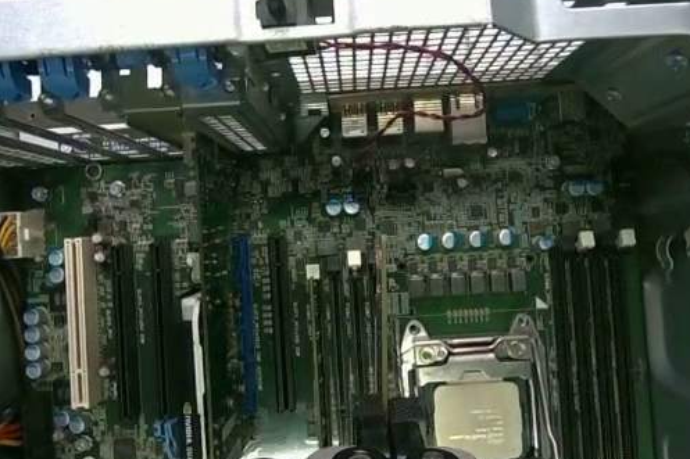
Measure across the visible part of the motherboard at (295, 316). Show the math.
Physical size ≈ 31.5 cm
Opposite edges: (25, 336), (637, 291)
Apparent size = √((637 - 25)² + (336 - 291)²) = 614 px
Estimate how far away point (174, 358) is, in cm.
28.2
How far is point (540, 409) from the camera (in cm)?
27.9
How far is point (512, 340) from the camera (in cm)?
28.1
